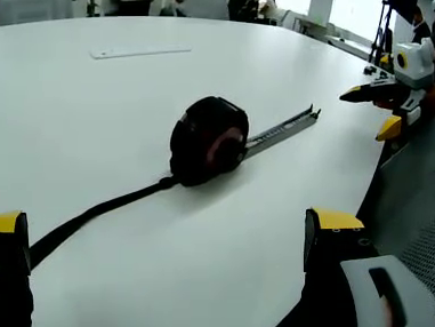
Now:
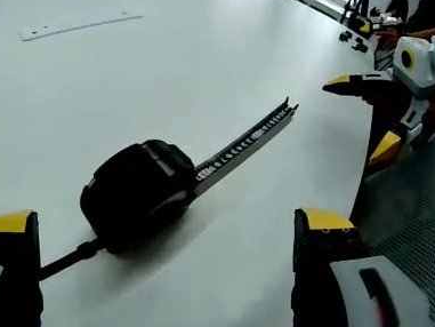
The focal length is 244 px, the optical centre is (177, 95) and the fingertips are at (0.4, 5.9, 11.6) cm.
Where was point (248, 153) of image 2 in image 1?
[281, 138]
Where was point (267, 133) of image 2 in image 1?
[296, 126]
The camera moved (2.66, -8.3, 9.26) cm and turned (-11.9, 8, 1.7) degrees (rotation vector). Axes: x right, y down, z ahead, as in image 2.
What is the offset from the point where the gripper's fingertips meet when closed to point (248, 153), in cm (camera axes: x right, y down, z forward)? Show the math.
Match in image 1: (281, 138)
Lens distortion: noticeable, but triangulation still works here
Corrected for the turn = (281, 138) rotated by (11.9, -8, -1.7) degrees = (242, 84)
Parallax in y = 84 − 153 = -69 px
Pixels from centre = 84 − 95 = -11 px
Depth = (focal length × move down − pixels from centre × move ahead) ÷ parallax = (244 × (-8.3) − (-11) × 9.26) ÷ (-69) = (-2025.2 − (-101.86)) ÷ (-69) = -1923.34 ÷ (-69) = 27.9 cm
Right of the camera ≈ 8.6 cm
Down from the camera ≈ 7.0 cm
From the fingertips = (right, down, depth) − fingertips = (8.6, 7.0, 27.9) − (0.4, 5.9, 11.6) = (8.2, 1.1, 16.3) cm
Between the fingers? no
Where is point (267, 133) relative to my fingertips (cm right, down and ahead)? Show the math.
Match in image 1: (296, 126)
Lens distortion: noticeable, but triangulation still works here
Corrected for the turn = (296, 126) rotated by (11.9, -8, -1.7) degrees = (256, 72)
Parallax in y = 72 − 133 = -61 px
Pixels from centre = 72 − 95 = -23 px
Depth = (focal length × move down − pixels from centre × move ahead) ÷ parallax = (244 × (-8.3) − (-23) × 9.26) ÷ (-61) = (-2025.2 − (-212.98)) ÷ (-61) = -1812.22 ÷ (-61) = 29.7 cm
Right of the camera ≈ 11.7 cm
Down from the camera ≈ 4.8 cm
From the fingertips = (right, down, depth) − fingertips = (11.7, 4.8, 29.7) − (0.4, 5.9, 11.6) = (11.3, -1.1, 18.1) cm
Between the fingers? no
